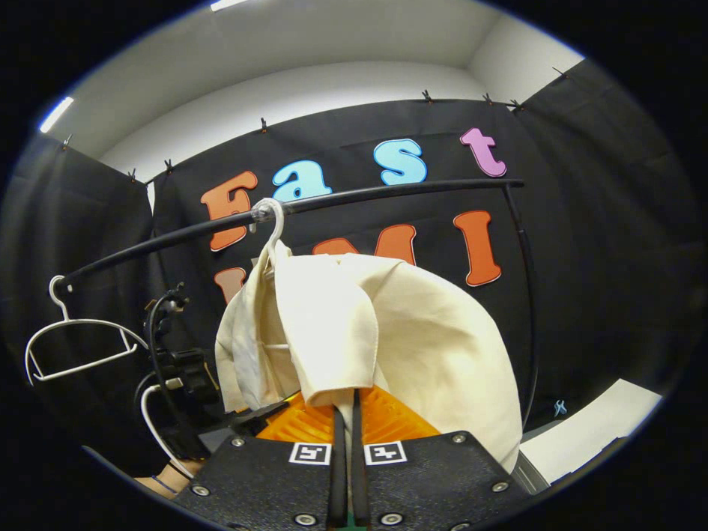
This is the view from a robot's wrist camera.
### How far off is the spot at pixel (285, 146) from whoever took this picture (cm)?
84.8 centimeters

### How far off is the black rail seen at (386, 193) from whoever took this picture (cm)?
30.2 centimeters

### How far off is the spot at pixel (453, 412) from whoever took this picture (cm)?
12.9 centimeters

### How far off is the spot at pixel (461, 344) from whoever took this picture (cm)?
15.8 centimeters

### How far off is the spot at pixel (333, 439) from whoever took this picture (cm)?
7.3 centimeters

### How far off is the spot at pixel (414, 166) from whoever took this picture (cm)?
80.2 centimeters

